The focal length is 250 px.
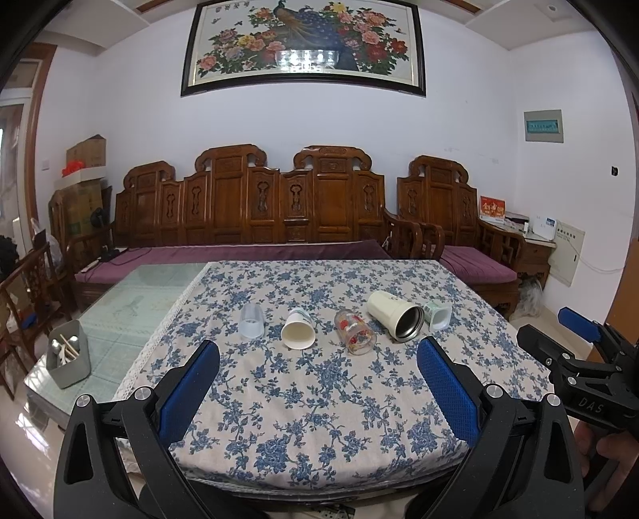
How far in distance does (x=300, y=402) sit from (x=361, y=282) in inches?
20.13

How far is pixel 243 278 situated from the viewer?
2.701ft

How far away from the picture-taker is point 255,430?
1.046ft

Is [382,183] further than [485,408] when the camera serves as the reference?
Yes

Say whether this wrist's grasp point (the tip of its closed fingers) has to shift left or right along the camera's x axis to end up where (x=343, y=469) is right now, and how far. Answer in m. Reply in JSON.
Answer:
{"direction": "right", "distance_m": 0.035}

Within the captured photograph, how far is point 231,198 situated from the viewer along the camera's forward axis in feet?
5.06

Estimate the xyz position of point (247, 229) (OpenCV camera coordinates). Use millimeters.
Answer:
(-479, -280, 1572)

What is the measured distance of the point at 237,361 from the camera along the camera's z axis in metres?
0.46

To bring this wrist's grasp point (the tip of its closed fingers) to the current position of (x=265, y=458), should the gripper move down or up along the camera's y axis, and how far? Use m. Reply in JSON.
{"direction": "down", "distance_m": 0.236}

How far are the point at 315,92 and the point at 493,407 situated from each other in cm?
182.4

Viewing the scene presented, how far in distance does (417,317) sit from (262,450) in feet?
1.44

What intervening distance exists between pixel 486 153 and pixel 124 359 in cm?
246.0

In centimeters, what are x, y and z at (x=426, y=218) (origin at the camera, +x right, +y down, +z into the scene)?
(77.3, -38.3, 162.1)

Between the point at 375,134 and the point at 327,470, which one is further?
the point at 375,134

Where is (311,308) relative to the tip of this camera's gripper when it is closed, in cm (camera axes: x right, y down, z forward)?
(-2.1, 6.6, 53.5)

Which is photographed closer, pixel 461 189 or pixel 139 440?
pixel 139 440

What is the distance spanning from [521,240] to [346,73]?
5.290 ft

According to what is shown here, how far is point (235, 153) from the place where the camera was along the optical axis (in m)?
1.46

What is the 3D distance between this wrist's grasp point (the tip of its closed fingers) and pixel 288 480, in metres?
0.29

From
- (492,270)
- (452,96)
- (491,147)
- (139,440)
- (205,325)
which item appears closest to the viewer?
(139,440)

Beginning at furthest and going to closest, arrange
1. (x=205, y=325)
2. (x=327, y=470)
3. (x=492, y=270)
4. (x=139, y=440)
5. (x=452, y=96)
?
(x=452, y=96)
(x=492, y=270)
(x=205, y=325)
(x=327, y=470)
(x=139, y=440)

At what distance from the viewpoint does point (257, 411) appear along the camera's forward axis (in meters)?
0.35

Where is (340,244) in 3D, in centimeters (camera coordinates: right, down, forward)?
(13.2, -16.8, 152.6)

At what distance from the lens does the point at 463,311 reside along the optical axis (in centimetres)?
63.9

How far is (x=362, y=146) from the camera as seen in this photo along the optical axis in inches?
59.86

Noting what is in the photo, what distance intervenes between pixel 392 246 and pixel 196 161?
1.45 meters

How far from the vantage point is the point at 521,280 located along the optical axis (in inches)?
46.77
